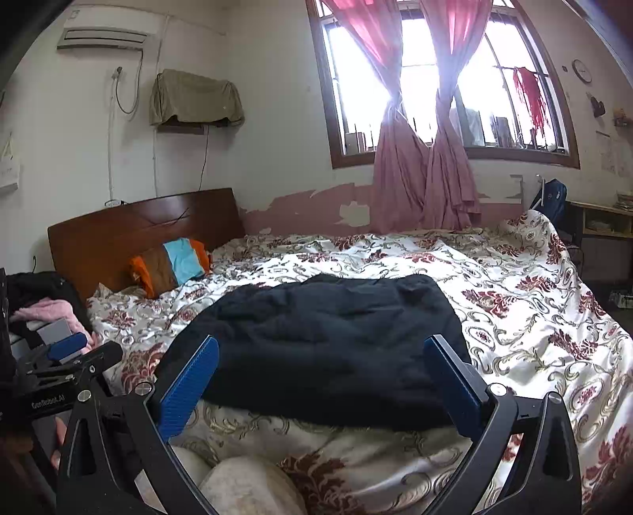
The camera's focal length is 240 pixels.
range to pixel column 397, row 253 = 43.1 in
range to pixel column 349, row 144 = 58.3 in
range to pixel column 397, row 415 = 9.1 in
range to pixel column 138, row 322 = 29.0 in
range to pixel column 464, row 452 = 7.1 in
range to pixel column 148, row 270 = 39.9 in
